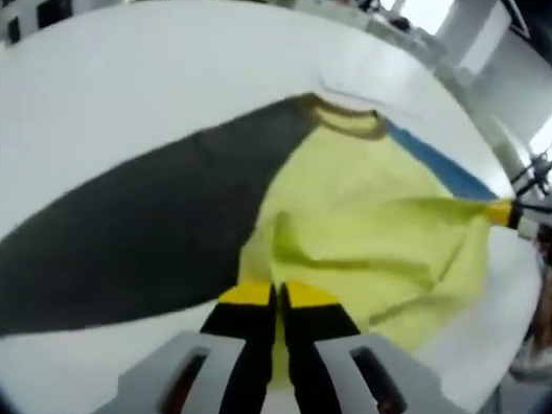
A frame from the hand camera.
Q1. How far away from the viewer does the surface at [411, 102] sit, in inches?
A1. 15.6 in

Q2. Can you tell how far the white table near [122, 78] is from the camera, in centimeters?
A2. 21.3 cm

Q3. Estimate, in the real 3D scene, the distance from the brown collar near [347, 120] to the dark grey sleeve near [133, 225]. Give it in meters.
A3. 0.270 m

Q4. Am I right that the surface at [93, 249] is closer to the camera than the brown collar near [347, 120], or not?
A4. yes

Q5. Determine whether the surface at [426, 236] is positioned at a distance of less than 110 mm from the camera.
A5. no

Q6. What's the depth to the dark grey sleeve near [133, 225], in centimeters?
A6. 14.5 cm

